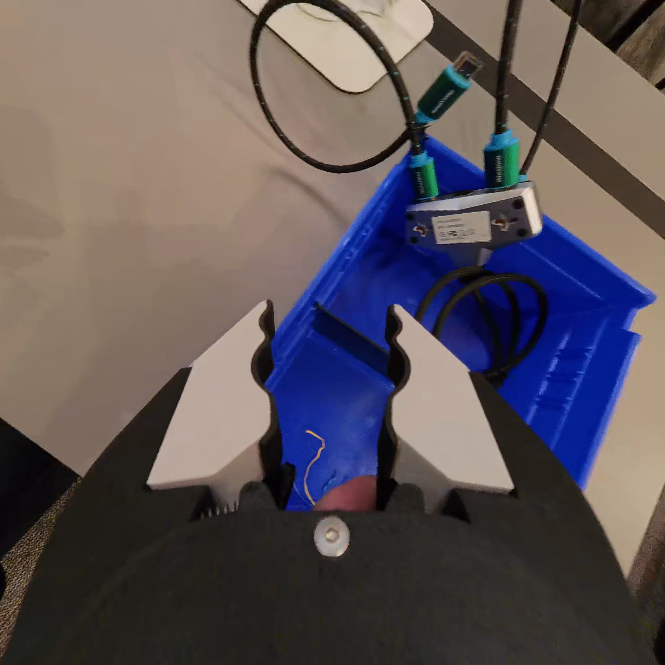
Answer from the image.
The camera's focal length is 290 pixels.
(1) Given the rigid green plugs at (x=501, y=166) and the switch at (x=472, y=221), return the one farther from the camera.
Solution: The switch.
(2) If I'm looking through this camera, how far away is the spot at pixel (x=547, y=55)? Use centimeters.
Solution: 38.1 cm.
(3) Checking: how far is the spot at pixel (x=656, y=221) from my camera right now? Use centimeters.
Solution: 36.6 cm.
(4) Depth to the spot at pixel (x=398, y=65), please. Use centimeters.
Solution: 34.3 cm.
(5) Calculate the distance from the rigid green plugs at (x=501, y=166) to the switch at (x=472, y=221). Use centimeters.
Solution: 4.0 cm.
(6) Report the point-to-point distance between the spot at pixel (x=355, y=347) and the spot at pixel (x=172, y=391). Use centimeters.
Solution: 17.9 cm.
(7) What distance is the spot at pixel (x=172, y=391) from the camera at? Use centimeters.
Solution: 8.3 cm.
